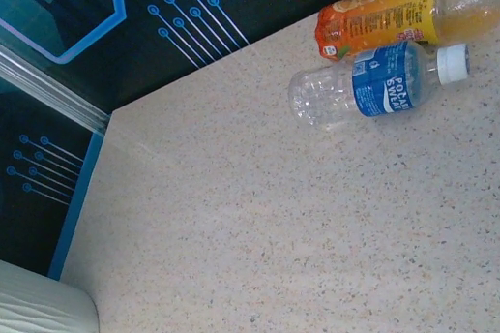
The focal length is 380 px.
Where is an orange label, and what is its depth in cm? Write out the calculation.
Position in the image: (354, 26)
Opposite edges: (316, 31), (433, 10)
Size in pixels = √((433 − 316)² + (31 − 10)²) = 119 px
Real size ≈ 11.6 cm
Distance from the camera = focal length × real size ÷ size in pixels = 380 × 11.6 ÷ 119 = 37.0 cm
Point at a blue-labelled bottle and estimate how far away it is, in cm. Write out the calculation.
Position in the image: (391, 79)
Opposite edges: (372, 51), (388, 113)
Size in pixels = √((388 − 372)² + (113 − 51)²) = 64 px
Real size ≈ 6.0 cm
Distance from the camera = focal length × real size ÷ size in pixels = 380 × 6.0 ÷ 64 = 35.6 cm
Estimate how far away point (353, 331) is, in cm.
32.9
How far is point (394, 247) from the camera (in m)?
0.334
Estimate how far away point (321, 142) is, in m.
0.430
